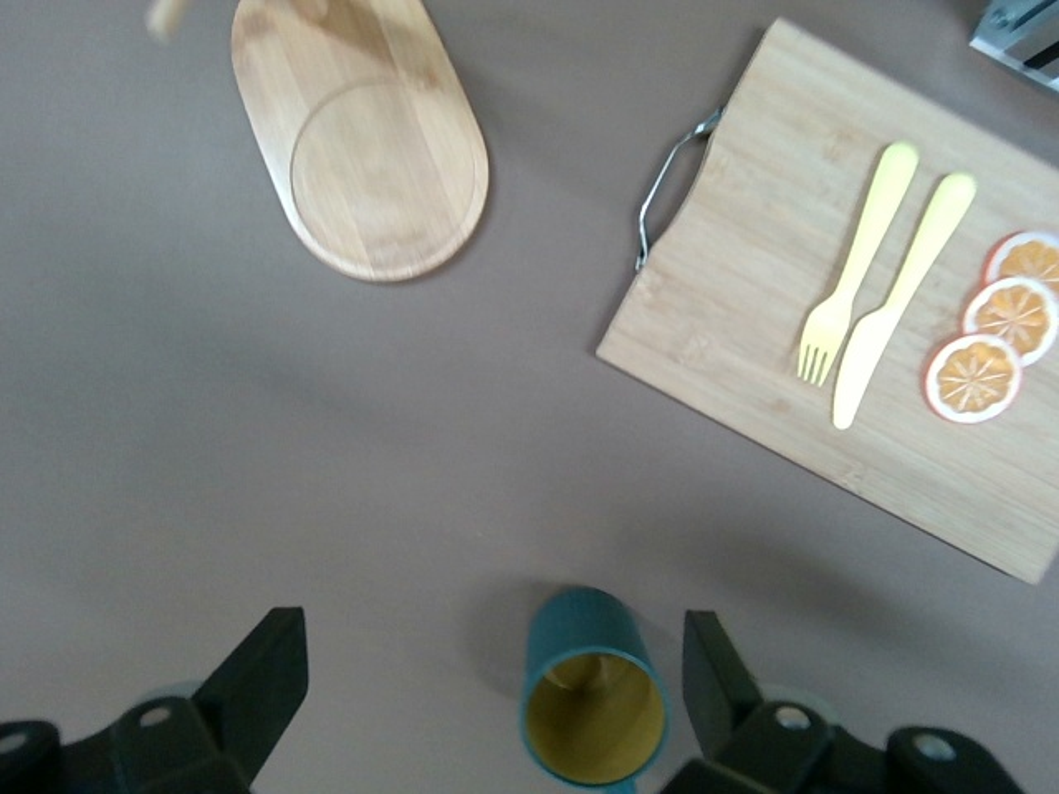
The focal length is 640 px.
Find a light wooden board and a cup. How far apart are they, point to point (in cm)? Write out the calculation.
Light wooden board: at (707, 323), depth ~ 41.1 cm
Cup: at (571, 682), depth ~ 43.9 cm
Difference in the image plane ~ 25.7 cm
Depth difference = 43.9 - 41.1 = 2.8 cm
Straight-line distance = sqrt(difference in the image plane**2 + depth difference**2) = sqrt(25.7**2 + 2.8**2) = 25.9 cm
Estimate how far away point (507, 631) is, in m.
0.442
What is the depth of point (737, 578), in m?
0.438
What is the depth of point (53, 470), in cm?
43.9
